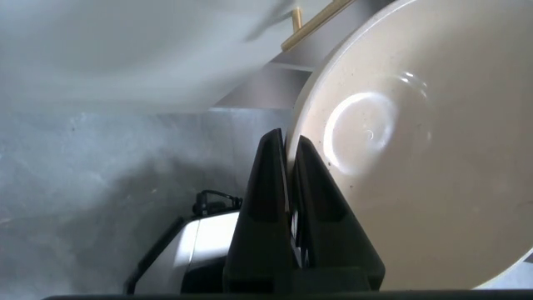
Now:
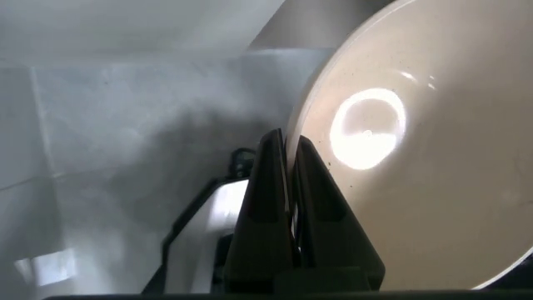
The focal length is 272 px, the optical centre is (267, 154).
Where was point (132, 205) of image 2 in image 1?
[86, 251]
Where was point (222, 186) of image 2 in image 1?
[189, 223]
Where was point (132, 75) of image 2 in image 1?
[101, 123]
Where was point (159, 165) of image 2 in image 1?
[119, 209]
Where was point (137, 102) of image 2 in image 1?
[103, 148]
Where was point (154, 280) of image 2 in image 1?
out of view
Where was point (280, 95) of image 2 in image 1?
[235, 146]
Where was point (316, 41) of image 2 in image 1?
[266, 103]
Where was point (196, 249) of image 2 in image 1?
[162, 285]
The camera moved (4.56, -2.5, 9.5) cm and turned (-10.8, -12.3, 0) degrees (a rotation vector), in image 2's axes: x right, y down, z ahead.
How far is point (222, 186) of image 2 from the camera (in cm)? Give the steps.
Match in image 1: (189, 223)
Lens distortion: small
With the camera's turn undone = (189, 223) rotated by (10.8, 12.3, 0) degrees = (251, 169)
Parallax in x = 251 − 222 = 29 px
Pixels from centre = 251 − 267 = -16 px
Depth = (focal length × move right − pixels from centre × move ahead) ÷ parallax = (272 × 4.56 − (-16) × 9.5) ÷ 29 = (1240.32 − (-152)) ÷ 29 = 1392.32 ÷ 29 = 48.0 cm
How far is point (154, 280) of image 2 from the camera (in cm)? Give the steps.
Match in image 1: out of view, so can't triangulate
Estimated depth ≈ 49.8 cm
